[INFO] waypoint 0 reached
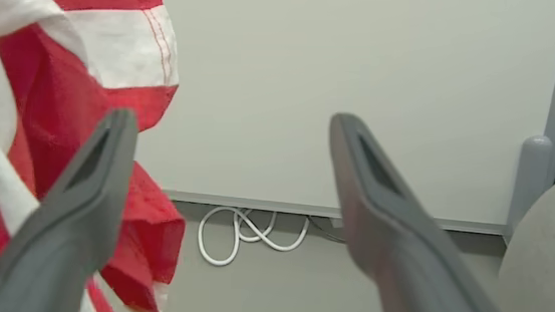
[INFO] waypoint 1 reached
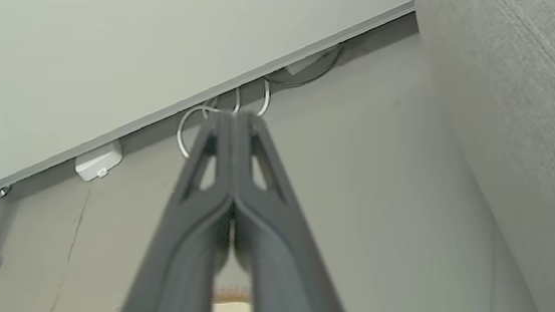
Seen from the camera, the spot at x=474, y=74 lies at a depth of 14 inches.
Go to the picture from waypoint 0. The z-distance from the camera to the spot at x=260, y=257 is 34 inches.
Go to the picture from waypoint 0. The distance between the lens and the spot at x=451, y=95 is 28 inches.
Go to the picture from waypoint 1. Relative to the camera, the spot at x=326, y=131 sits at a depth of 31 inches.
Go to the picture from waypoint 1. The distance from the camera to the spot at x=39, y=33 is 29 inches.
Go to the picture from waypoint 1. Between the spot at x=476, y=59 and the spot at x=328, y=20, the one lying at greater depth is the spot at x=328, y=20.
